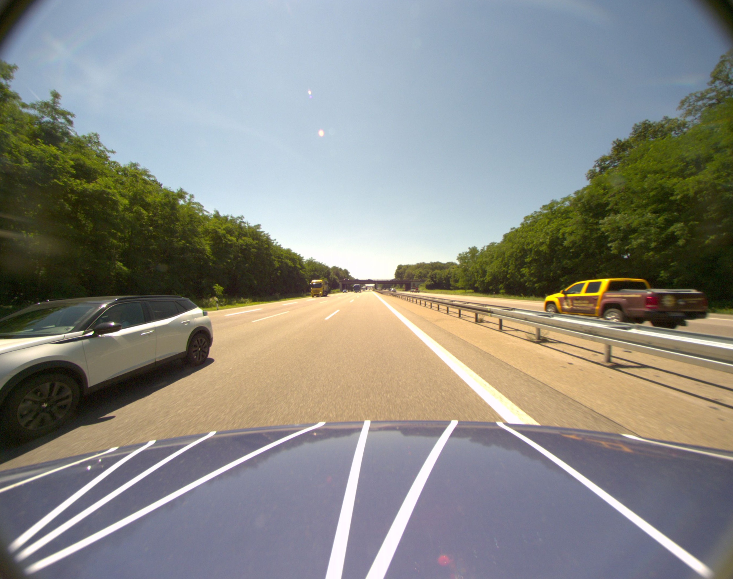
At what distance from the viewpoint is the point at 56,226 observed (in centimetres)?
1650

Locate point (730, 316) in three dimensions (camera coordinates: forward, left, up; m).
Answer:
(6.30, -8.88, -0.59)

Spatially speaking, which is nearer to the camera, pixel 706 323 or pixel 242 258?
pixel 706 323

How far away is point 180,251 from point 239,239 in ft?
41.4

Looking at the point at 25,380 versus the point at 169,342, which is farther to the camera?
the point at 169,342

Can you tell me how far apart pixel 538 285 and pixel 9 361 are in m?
56.3

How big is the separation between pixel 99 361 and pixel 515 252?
5514cm

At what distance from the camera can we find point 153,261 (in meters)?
29.2

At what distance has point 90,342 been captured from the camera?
11.6 feet

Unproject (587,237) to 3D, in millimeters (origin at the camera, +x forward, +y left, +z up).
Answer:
(29735, -25316, 6360)

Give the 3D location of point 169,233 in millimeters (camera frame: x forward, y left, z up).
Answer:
(27157, 20945, 6252)

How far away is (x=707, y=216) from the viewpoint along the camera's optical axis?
18.9 metres

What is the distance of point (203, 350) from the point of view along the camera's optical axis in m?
5.68

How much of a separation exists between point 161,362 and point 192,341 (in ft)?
2.63

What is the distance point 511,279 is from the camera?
2059 inches

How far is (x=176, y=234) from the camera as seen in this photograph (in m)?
27.8

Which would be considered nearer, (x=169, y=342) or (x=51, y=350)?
(x=51, y=350)

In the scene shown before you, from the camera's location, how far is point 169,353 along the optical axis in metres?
4.73

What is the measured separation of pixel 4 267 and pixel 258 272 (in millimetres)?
30498

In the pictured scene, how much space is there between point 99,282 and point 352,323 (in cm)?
2496

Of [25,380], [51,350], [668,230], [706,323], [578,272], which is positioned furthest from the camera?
[578,272]

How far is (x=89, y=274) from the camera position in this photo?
2170 centimetres

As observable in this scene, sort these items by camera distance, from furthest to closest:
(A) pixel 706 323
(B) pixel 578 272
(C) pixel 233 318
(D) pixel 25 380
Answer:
(B) pixel 578 272 > (C) pixel 233 318 > (A) pixel 706 323 > (D) pixel 25 380
